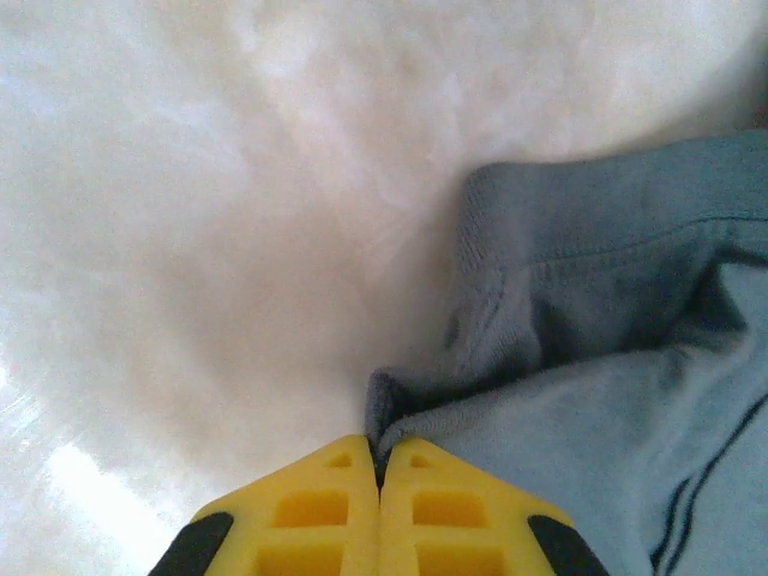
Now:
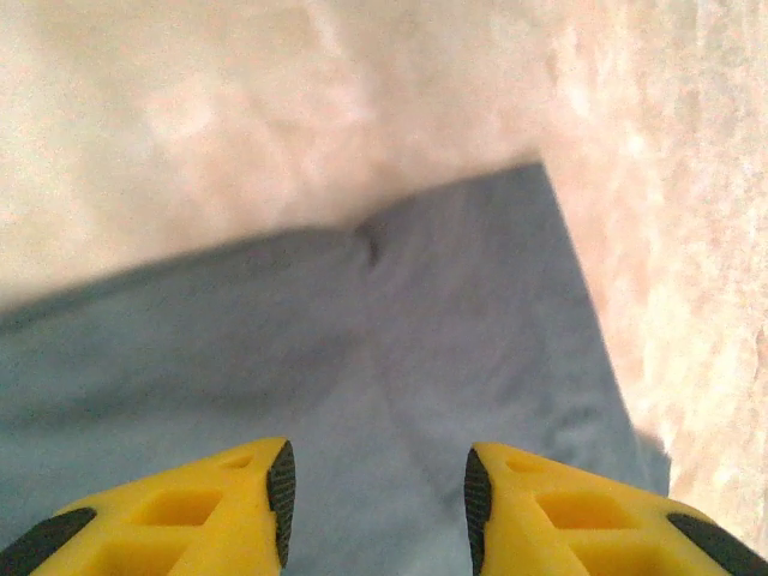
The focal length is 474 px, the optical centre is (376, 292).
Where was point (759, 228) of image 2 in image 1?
out of view
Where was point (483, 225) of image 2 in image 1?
out of view
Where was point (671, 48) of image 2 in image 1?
out of view
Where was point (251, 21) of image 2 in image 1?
out of view
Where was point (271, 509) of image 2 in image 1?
on the gripper
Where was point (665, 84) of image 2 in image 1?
out of view
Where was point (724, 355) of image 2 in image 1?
out of view
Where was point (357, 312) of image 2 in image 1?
out of view
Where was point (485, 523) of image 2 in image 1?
on the gripper
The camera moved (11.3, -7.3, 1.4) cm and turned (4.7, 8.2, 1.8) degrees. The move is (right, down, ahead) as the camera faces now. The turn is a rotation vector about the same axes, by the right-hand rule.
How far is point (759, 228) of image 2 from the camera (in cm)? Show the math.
In image 1: out of view, so can't triangulate
Depth ≈ 26.3 cm
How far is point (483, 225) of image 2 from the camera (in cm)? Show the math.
In image 1: out of view, so can't triangulate
Depth ≈ 16.7 cm
